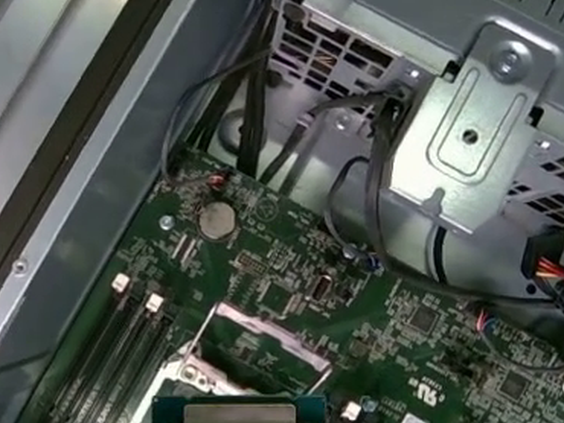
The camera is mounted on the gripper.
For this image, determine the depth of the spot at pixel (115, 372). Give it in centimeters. 31.0 centimeters
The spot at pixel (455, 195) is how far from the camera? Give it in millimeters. 258 millimeters
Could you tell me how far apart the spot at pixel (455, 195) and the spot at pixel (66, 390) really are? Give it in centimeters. 21.7 centimeters
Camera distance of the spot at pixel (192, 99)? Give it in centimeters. 32.0 centimeters
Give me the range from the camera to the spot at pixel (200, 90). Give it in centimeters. 32.5 centimeters
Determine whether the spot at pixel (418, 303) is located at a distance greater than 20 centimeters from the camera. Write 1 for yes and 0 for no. 1
